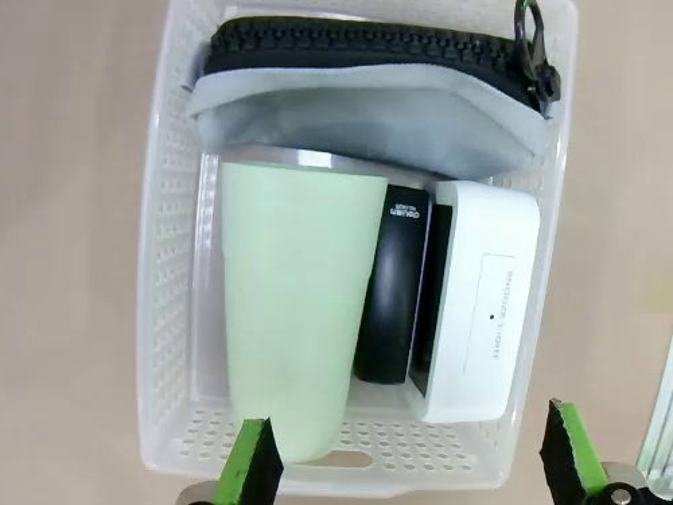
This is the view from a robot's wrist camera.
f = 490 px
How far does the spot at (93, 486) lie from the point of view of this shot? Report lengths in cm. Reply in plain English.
The spot at (93, 486) sits 33.4 cm from the camera.
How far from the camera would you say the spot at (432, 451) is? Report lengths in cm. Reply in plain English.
In camera coordinates, the spot at (432, 451) has a depth of 25.7 cm.
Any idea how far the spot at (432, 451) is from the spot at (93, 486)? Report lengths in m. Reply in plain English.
As the crow flies, the spot at (432, 451) to the spot at (93, 486) is 0.278 m.
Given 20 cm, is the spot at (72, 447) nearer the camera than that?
No.
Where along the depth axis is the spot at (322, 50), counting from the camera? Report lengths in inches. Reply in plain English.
The spot at (322, 50) appears at a camera distance of 7.1 in.
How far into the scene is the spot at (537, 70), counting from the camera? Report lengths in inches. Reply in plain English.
The spot at (537, 70) is at a depth of 7.0 in.
